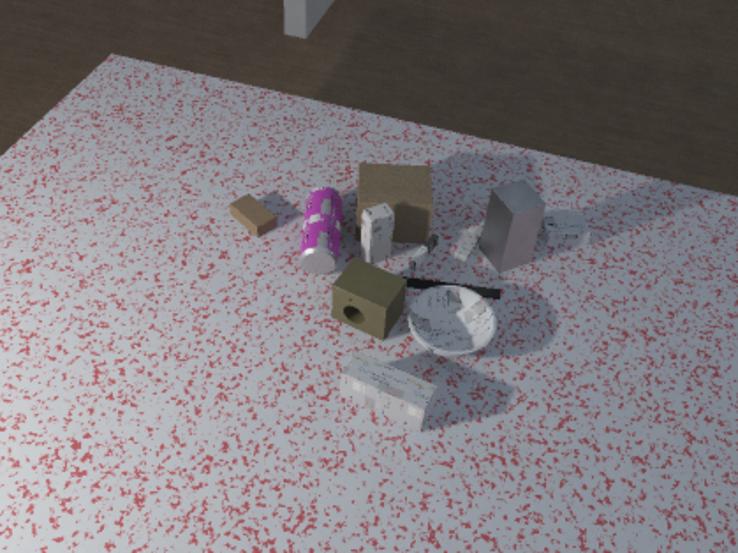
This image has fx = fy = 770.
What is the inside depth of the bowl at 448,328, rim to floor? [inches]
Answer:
roughly 1.4 inches
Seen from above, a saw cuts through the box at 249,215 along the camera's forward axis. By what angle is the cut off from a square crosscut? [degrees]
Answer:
roughly 47 deg
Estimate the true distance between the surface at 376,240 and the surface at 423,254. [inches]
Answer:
roughly 3.0 inches
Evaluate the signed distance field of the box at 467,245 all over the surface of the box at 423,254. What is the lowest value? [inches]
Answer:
roughly 1.3 inches
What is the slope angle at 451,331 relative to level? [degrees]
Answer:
roughly 0 deg
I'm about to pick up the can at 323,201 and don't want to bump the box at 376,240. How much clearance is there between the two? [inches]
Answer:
roughly 1.2 inches
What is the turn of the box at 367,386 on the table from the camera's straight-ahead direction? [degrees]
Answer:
roughly 66 deg
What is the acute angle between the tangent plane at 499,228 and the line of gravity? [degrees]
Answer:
roughly 0 deg
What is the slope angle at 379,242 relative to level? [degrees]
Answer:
roughly 90 deg
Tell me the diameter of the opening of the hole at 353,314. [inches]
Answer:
roughly 1.2 inches
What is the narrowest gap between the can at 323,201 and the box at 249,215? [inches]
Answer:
roughly 1.6 inches
